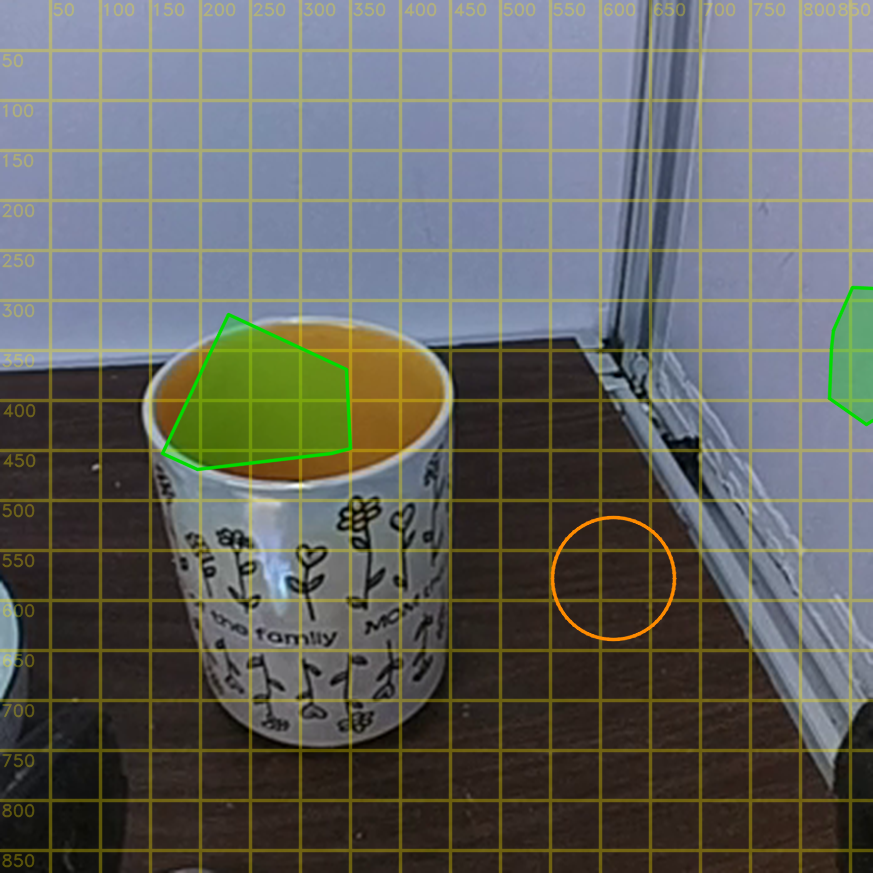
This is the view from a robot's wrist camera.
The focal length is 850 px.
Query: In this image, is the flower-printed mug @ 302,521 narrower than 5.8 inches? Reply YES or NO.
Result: YES
